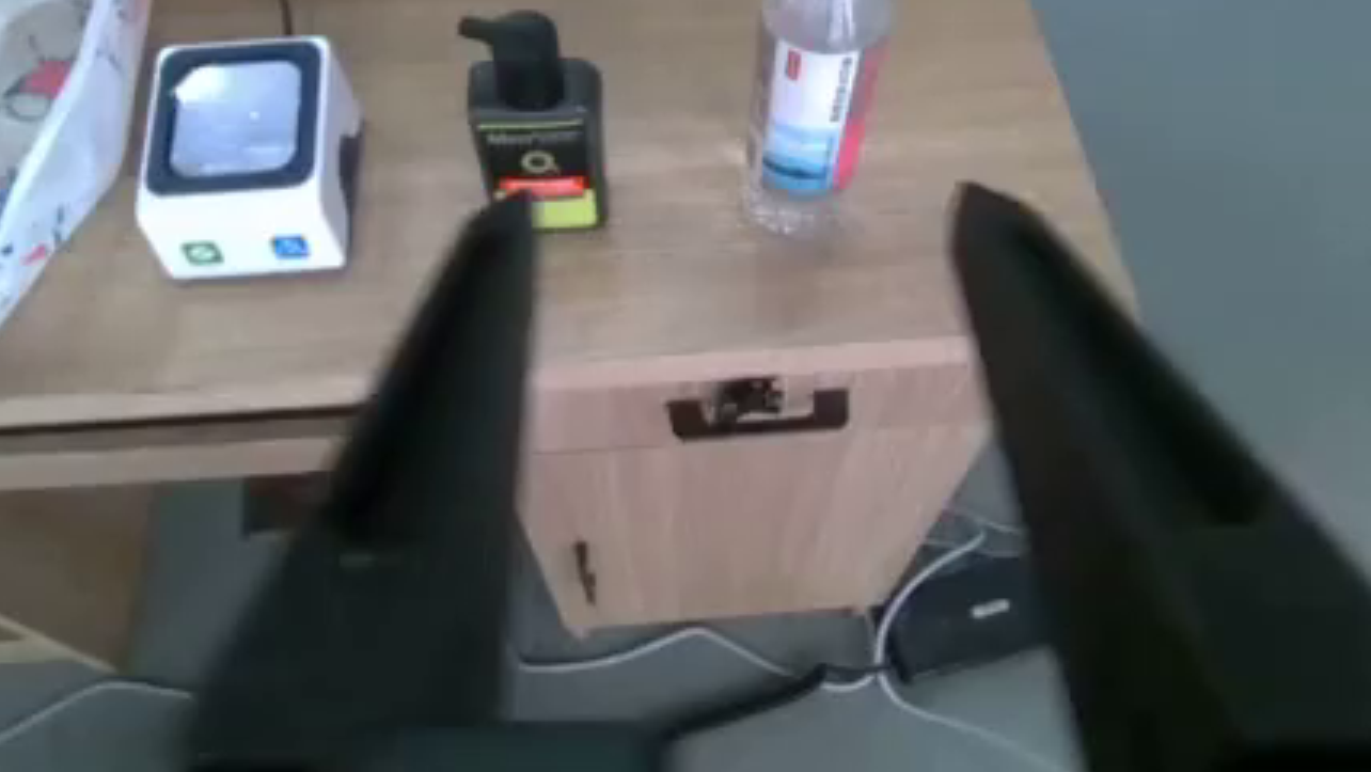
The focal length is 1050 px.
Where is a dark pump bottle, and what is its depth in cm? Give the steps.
Position in the image: (536, 91)
Edge pixels: (473, 128), (600, 115)
Span in the image = √((600 - 473)² + (128 - 115)²) = 128 px
True span ≈ 6.2 cm
Depth = focal length · true span / span in the image = 1050 · 6.2 / 128 = 50.9 cm
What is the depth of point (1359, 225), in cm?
145.8
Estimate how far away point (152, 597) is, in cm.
120.1
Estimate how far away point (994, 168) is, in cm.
61.0
